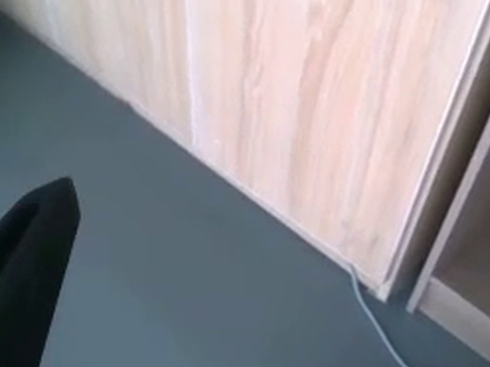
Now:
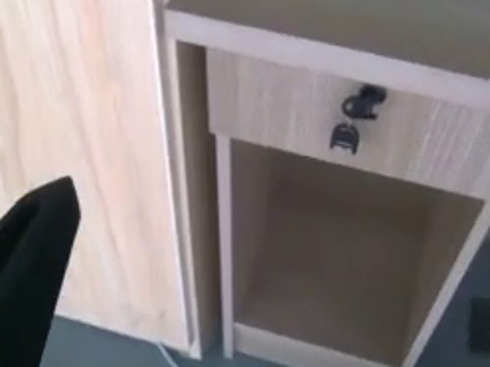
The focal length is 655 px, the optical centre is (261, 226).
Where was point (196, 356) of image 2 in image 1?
[382, 297]
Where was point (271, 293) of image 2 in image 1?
[475, 262]
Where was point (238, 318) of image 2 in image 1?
[436, 274]
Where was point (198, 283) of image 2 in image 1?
[421, 220]
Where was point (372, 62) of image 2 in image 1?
out of view
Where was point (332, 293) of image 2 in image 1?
out of view
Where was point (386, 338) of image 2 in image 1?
out of view
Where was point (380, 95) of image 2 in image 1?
out of view
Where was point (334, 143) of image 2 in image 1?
out of view
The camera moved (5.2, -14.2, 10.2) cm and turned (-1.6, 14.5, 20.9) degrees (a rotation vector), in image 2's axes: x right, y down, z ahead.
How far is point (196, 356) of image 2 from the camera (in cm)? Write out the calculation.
In image 1: (382, 297)
Lens distortion: small
Corrected for the turn = (382, 297) rotated by (1.6, -14.5, -20.9) degrees = (232, 261)
Parallax in y = 261 - 356 = -95 px
Pixels from centre = 261 - 226 = 35 px
Depth = (focal length * move down - pixels from centre * move ahead) / parallax = (655 * (-14.2) - 35 * 10.2) / (-95) = (-9301 - 357) / (-95) = -9658 / (-95) = 101.7 cm
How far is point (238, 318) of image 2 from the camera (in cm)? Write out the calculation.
In image 1: (436, 274)
Lens distortion: small
Corrected for the turn = (436, 274) rotated by (1.6, -14.5, -20.9) degrees = (272, 221)
Parallax in y = 221 - 318 = -97 px
Pixels from centre = 221 - 226 = -5 px
Depth = (focal length * move down - pixels from centre * move ahead) / parallax = (655 * (-14.2) - (-5) * 10.2) / (-97) = (-9301 - (-51)) / (-97) = -9250 / (-97) = 95.4 cm
